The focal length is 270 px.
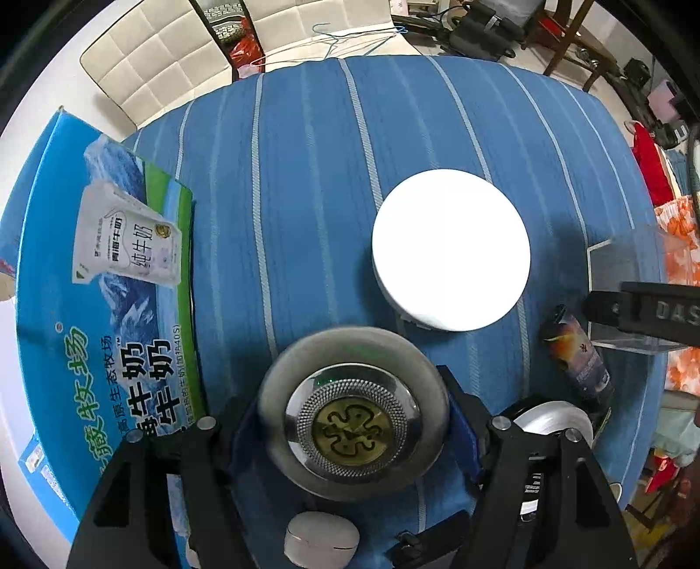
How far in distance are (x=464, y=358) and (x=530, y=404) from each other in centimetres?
4.9

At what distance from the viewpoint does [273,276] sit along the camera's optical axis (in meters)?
0.140

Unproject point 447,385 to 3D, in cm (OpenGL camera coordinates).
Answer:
(3.7, -3.4, -9.6)

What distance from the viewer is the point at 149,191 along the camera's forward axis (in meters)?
0.099

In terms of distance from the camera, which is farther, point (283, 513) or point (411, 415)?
point (283, 513)

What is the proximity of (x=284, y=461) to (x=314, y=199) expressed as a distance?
0.127m

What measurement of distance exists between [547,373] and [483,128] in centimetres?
15.7

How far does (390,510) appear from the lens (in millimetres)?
125

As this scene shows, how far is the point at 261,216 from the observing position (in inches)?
5.62

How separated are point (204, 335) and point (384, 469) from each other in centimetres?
12.3

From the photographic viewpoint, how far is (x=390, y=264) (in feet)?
0.323

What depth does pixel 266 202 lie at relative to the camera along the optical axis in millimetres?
143

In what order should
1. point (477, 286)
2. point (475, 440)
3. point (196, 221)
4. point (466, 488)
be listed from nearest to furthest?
point (475, 440) → point (477, 286) → point (466, 488) → point (196, 221)

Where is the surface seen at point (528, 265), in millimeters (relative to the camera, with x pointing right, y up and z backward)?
(73, 13, -93)

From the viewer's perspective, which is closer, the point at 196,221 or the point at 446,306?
the point at 446,306

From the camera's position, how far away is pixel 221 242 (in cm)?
14.4

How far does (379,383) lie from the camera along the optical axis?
84 millimetres

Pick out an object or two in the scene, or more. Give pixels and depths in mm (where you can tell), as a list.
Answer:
- white earbud case (322,541)
- round silver tin (353,385): 83 mm
- white-rimmed tin (551,420): 96 mm
- clear plastic box (630,263)
- blue milk carton box (101,307)
- white round tin (451,250): 96 mm
